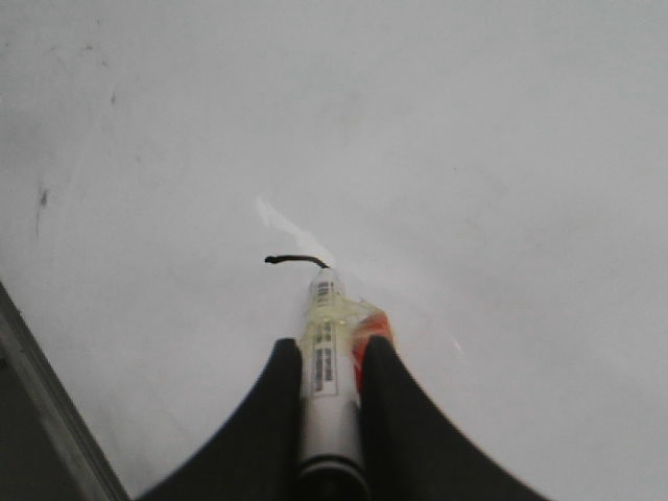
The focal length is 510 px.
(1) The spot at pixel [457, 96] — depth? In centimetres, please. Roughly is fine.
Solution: 22 cm
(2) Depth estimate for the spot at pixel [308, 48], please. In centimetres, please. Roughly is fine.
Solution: 26 cm
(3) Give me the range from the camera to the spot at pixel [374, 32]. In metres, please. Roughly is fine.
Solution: 0.25 m
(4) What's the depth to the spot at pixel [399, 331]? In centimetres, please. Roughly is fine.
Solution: 21 cm
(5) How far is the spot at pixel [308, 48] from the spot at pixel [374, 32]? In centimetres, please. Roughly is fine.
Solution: 4 cm
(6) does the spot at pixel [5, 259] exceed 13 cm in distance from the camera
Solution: yes
